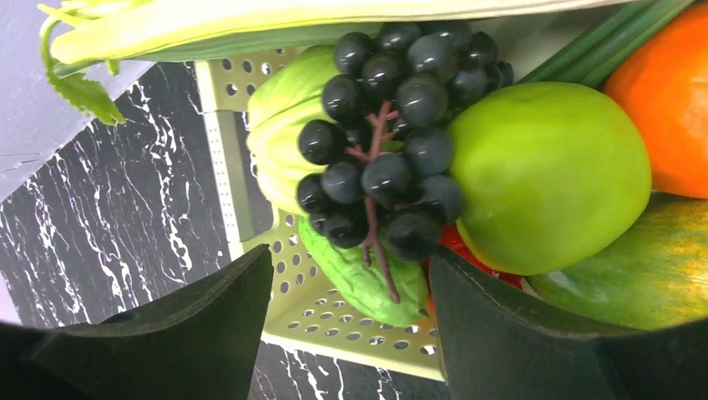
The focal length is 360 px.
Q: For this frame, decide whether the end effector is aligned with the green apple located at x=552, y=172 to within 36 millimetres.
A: No.
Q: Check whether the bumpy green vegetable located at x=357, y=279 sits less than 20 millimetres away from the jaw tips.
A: No.
